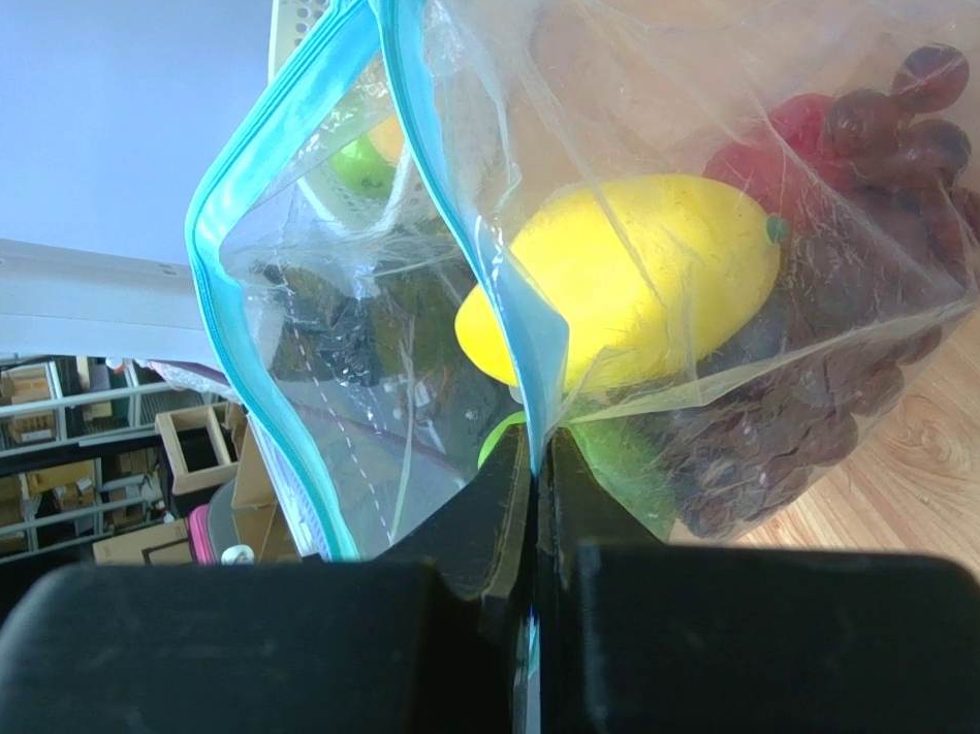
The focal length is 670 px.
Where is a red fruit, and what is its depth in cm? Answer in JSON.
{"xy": [930, 80], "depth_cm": 24.5}
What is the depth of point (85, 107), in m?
0.587
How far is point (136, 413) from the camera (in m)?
4.105
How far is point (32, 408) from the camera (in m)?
3.816
